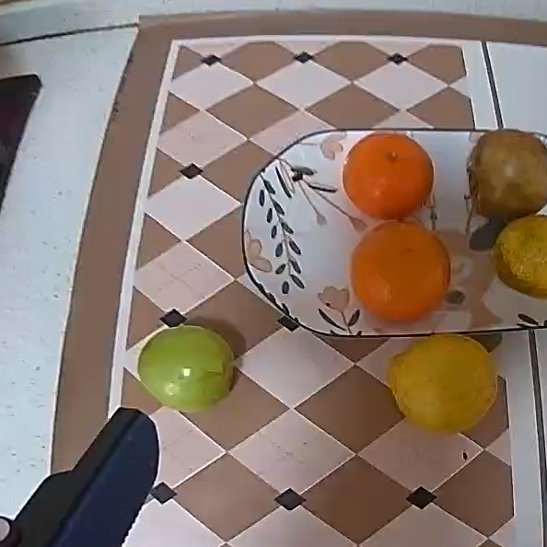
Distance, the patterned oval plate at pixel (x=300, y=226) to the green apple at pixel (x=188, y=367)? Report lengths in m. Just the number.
0.133

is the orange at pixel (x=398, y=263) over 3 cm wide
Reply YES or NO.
YES

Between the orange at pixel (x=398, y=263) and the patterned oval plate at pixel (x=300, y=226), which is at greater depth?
patterned oval plate

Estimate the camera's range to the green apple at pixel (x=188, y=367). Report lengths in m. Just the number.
0.323

